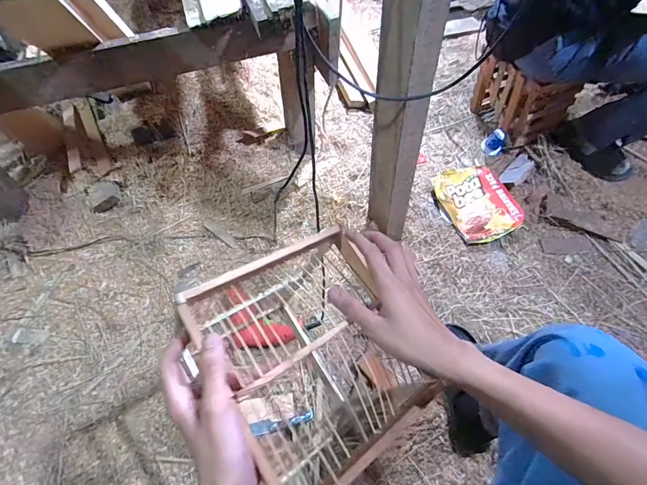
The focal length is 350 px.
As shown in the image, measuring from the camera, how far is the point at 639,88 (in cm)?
117.7

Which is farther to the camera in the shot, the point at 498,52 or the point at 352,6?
the point at 352,6

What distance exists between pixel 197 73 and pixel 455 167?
1.042m

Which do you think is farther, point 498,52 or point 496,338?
point 498,52

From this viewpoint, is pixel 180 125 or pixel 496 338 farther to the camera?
pixel 180 125

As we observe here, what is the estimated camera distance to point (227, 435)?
0.911 feet

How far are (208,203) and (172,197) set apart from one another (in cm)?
11.5

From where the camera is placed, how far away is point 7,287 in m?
0.972

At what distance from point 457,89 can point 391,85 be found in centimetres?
96.2

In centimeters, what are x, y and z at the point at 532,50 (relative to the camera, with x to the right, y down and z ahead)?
(63.8, -58.5, 106.5)

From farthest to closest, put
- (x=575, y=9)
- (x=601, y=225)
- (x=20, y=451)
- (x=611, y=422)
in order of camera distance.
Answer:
(x=601, y=225), (x=575, y=9), (x=20, y=451), (x=611, y=422)

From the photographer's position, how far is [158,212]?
111.6 cm

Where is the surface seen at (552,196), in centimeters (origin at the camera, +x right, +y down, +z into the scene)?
(74.3, -14.9, 113.2)

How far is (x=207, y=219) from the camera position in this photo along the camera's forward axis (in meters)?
1.107

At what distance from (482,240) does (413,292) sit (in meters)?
0.800

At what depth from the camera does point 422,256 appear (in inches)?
40.38

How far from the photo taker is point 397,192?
0.854m

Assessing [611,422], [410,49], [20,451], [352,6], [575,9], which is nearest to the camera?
[611,422]

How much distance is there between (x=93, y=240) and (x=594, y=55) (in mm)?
1545

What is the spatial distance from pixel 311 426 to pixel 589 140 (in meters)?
1.325

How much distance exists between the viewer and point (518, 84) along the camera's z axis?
3.787 ft

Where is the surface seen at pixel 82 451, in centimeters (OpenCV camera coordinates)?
(-52.7, 45.6, 76.4)

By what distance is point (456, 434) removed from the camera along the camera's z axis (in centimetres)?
79.5
